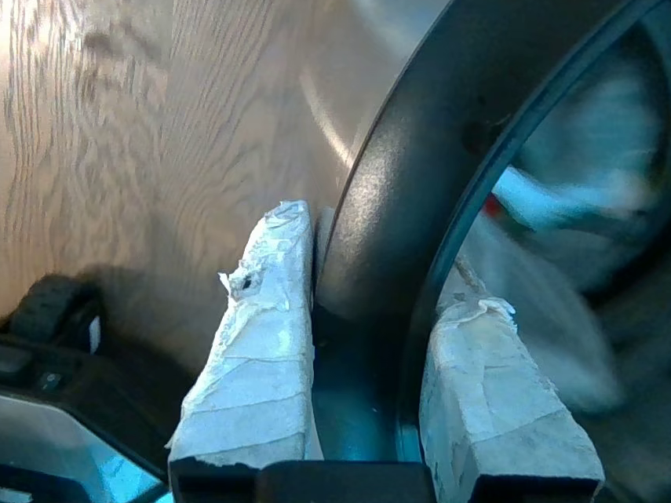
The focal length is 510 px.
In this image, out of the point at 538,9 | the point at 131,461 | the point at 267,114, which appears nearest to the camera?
the point at 538,9

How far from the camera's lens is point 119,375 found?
0.543 metres

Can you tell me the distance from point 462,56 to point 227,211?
57.5 centimetres

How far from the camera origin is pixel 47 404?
46.3 cm

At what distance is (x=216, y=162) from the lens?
62.2cm

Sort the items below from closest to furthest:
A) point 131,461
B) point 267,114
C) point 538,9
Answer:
point 538,9, point 131,461, point 267,114

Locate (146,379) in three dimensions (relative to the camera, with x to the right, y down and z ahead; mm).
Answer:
(-231, 156, 603)

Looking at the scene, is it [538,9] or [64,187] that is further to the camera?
[64,187]

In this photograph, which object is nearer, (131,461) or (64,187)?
(131,461)

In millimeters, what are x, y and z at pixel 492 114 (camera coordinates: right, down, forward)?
(29, -25, 94)

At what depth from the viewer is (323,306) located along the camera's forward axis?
115mm

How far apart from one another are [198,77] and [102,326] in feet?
1.220

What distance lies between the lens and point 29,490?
0.511m

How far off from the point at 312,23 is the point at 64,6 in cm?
28.7

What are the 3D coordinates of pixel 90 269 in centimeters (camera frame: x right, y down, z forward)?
(-34.7, 2.6, 69.7)

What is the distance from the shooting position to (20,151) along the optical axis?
0.635 metres

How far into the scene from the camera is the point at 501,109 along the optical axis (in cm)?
9.4

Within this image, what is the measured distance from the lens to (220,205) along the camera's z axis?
2.111 ft

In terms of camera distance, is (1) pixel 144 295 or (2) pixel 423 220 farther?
(1) pixel 144 295

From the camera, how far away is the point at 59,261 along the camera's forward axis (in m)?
0.696

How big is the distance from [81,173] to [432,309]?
0.648 meters

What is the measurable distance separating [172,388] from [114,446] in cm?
15.4
